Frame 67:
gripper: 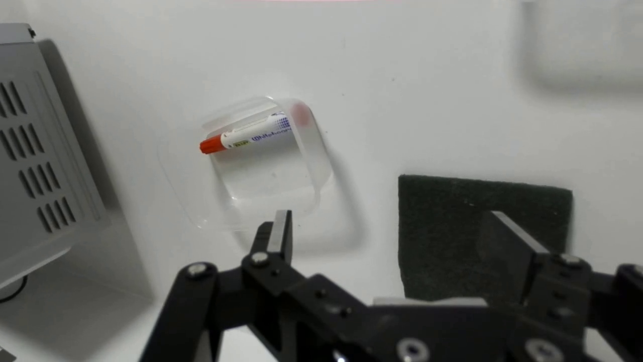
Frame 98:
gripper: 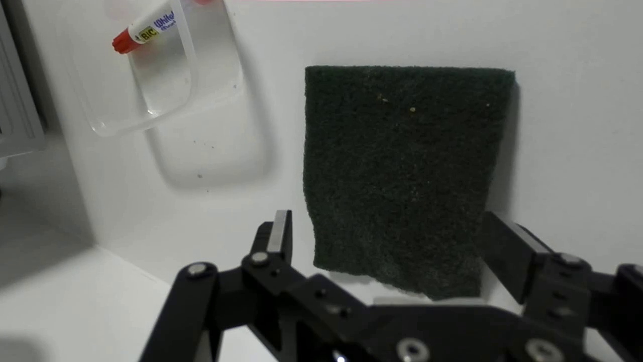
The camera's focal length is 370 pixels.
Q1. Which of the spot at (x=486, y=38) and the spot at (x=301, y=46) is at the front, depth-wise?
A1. the spot at (x=486, y=38)

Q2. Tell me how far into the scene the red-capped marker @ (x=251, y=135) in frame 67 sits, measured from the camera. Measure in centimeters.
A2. 34.4 centimetres

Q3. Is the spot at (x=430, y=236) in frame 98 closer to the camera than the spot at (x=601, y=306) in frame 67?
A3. no

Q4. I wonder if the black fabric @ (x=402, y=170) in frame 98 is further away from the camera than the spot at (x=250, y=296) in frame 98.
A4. yes

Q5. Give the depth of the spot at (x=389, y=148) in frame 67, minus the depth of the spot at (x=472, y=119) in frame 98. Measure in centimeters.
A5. 12.0 centimetres

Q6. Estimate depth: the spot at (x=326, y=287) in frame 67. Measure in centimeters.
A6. 9.7 centimetres

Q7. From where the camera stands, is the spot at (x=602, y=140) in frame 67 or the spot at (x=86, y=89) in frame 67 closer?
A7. the spot at (x=602, y=140) in frame 67

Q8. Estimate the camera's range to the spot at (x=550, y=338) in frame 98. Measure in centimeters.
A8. 7.8 centimetres

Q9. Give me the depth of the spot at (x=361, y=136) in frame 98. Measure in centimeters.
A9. 22.3 centimetres

